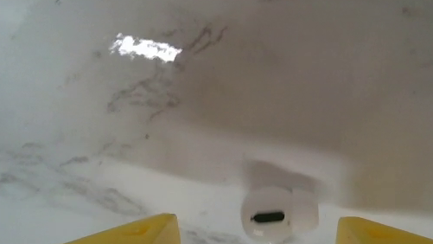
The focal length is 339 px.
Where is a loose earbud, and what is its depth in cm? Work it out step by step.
Position in the image: (277, 215)
Opposite edges: (258, 241), (298, 189)
Span in pixels = sqrt((298 - 258)^2 + (241 - 189)^2) = 66 px
Actual span ≈ 1.9 cm
Distance = focal length * actual span / span in pixels = 339 * 1.9 / 66 = 9.8 cm
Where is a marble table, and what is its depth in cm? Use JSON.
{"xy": [238, 21], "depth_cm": 7.6}
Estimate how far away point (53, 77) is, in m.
0.09
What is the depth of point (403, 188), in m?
0.09
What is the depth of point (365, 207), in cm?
9.9
